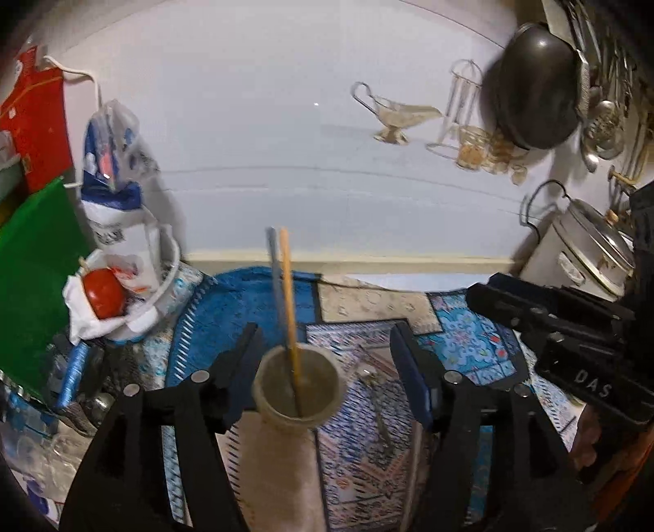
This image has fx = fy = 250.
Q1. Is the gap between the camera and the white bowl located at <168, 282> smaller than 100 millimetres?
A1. No.

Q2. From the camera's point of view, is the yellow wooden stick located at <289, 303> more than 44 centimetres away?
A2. No.

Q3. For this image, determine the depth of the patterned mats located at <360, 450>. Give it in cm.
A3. 24.9 centimetres.

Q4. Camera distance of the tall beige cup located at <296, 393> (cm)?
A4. The tall beige cup located at <296, 393> sits about 25.4 centimetres away.

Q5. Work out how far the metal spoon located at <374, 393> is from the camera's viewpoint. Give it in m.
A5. Approximately 0.311 metres.

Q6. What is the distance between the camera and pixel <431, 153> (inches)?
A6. 13.0 inches or so.

